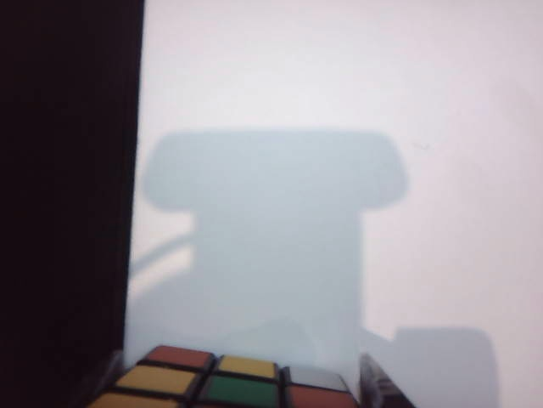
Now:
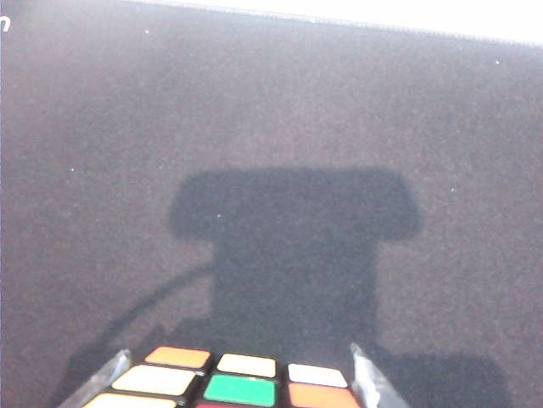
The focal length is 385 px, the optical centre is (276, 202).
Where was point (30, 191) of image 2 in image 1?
out of view
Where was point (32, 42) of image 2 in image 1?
out of view
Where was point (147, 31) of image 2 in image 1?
out of view
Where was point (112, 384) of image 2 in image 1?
on the gripper
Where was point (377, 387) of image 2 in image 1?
on the gripper
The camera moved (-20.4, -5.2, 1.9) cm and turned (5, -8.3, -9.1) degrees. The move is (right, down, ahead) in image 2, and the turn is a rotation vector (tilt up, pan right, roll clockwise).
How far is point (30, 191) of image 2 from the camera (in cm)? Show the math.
Match in image 1: out of view, so can't triangulate
Depth by eye ≈ 14.2 cm
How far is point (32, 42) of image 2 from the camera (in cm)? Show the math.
Match in image 1: out of view, so can't triangulate
Depth by eye ≈ 15.7 cm
